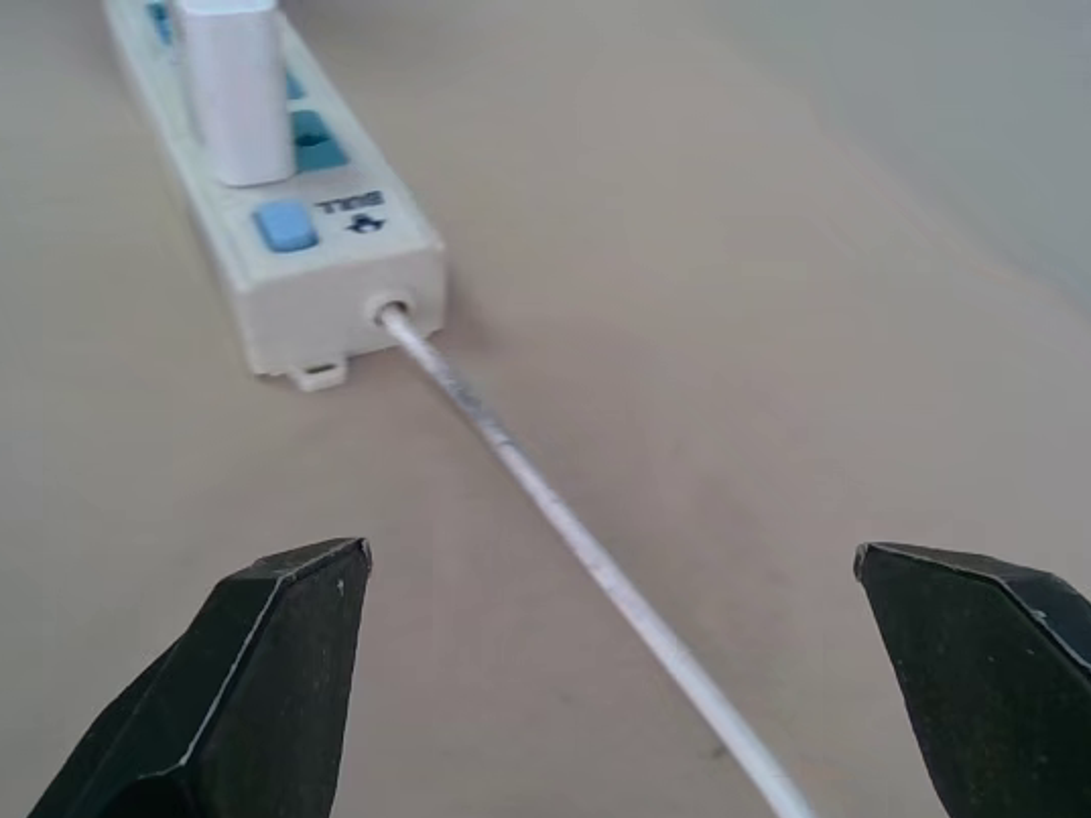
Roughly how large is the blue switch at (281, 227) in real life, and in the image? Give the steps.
Actual size ≈ 1.4 cm
Endpoints: (260, 235), (310, 217)
Apparent size = √((310 - 260)² + (235 - 217)²) = 53 px
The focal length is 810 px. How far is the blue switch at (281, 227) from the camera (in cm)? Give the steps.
Distance = focal length · actual size / apparent size = 810 · 1.4 / 53 = 21.4 cm
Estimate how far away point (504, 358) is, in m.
0.250
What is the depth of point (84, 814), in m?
0.056
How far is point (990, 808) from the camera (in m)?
0.076
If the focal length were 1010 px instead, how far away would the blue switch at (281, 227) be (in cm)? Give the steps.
Distance = focal length · actual size / apparent size = 1010 · 1.4 / 53 = 26.7 cm
